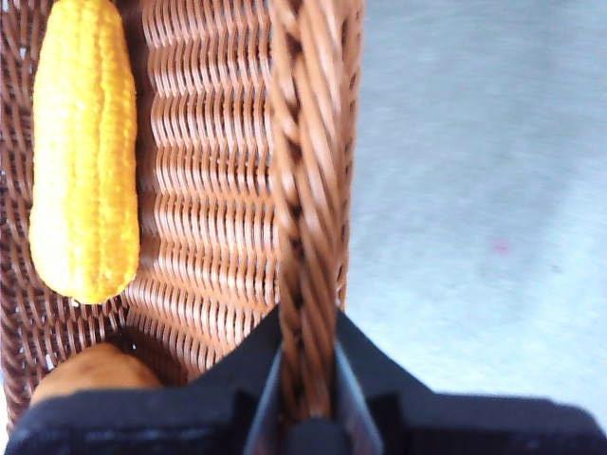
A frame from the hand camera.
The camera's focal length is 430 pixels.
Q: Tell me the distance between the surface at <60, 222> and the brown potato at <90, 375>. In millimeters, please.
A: 82 millimeters
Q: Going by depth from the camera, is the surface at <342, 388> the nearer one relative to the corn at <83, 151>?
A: Yes
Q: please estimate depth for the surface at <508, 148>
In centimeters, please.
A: 29 centimeters
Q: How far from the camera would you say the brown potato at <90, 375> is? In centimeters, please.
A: 22 centimeters
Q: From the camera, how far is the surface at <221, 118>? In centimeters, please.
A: 18 centimeters
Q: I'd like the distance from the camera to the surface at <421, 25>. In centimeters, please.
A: 29 centimeters
